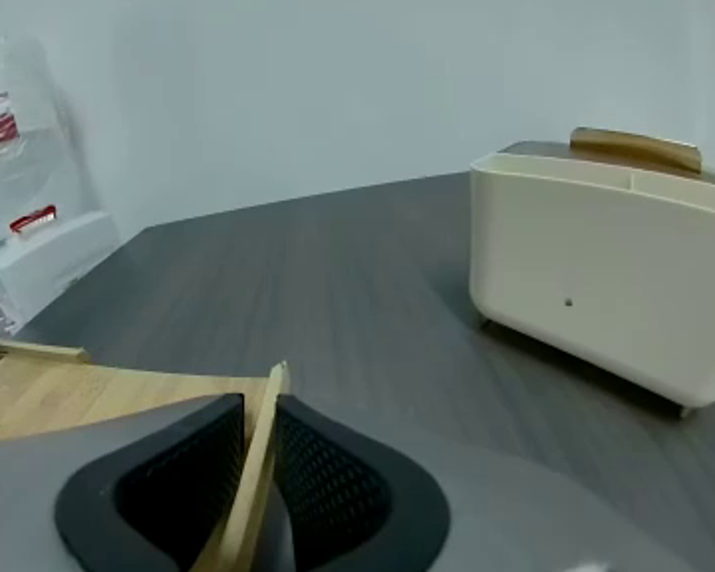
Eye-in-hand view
Which is nearer in depth, the spot at pixel 138,473 or the spot at pixel 171,2? The spot at pixel 138,473.
I'd like the distance from the camera to the spot at pixel 225,106. 52.5 centimetres.
So how far away from us is the spot at pixel 229,124 in this picture? 54.5 centimetres.
